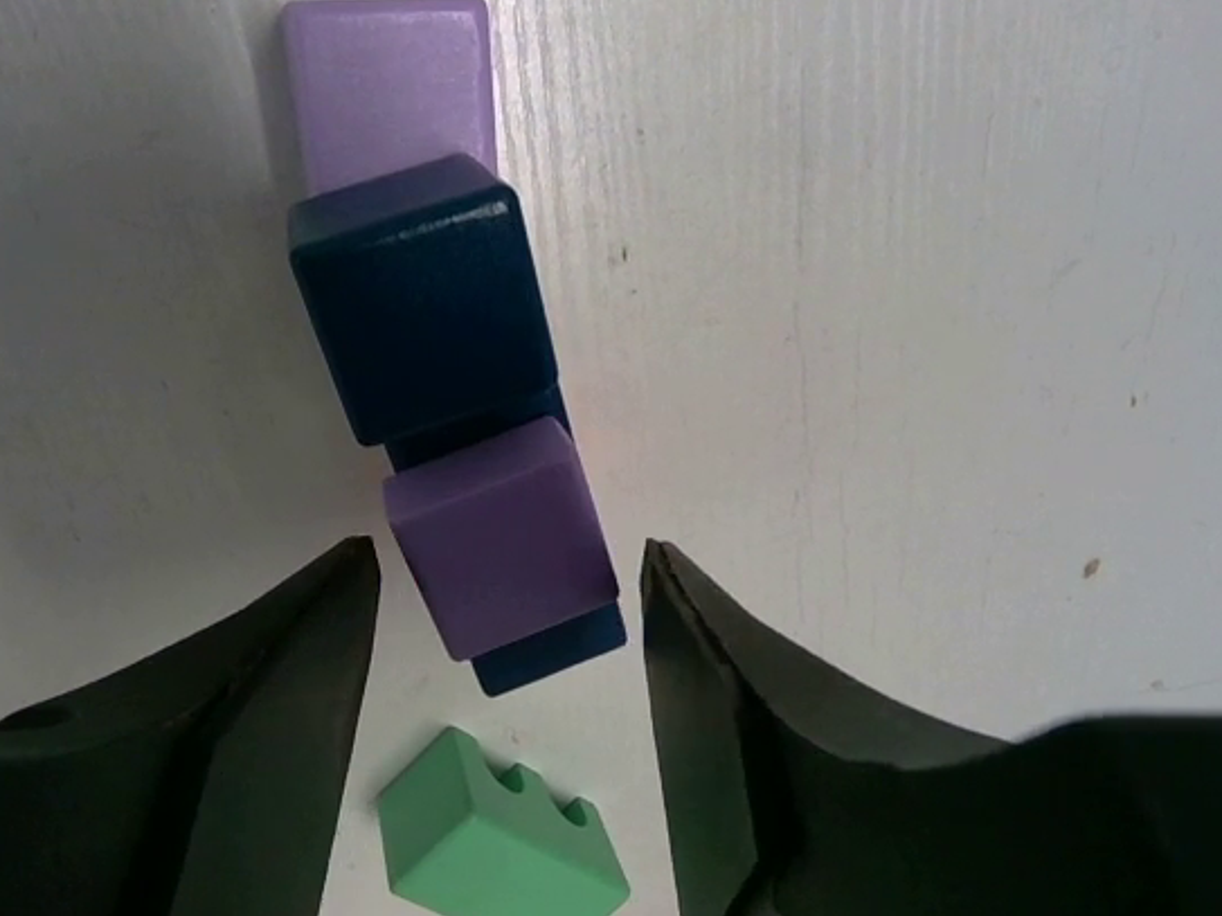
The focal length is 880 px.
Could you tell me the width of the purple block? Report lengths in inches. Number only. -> 1.1
